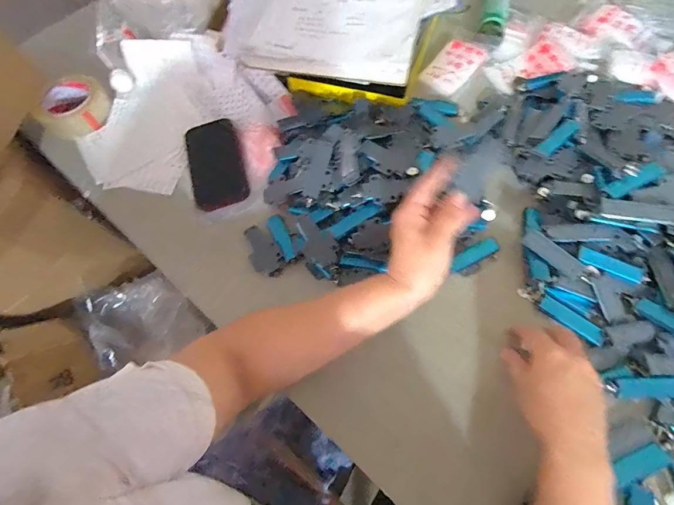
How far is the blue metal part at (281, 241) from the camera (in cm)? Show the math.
Opposite edges: (271, 216), (293, 258)
True size: about 6.5 cm
Size in the image = sqrt((293 - 271)^2 + (258 - 216)^2) = 47 px
Focal length: about 350 px
Depth = focal length * true size / size in the image = 350 * 6.5 / 47 = 48.4 cm
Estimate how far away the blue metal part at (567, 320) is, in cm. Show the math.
Opposite edges: (540, 300), (603, 341)
True size: about 9.0 cm
Size in the image = sqrt((603 - 540)^2 + (341 - 300)^2) = 75 px
Depth = focal length * true size / size in the image = 350 * 9.0 / 75 = 42.0 cm
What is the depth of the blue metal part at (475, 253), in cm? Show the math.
Opposite edges: (450, 266), (497, 242)
True size: about 6.9 cm
Size in the image = sqrt((497 - 450)^2 + (266 - 242)^2) = 53 px
Depth = focal length * true size / size in the image = 350 * 6.9 / 53 = 45.6 cm
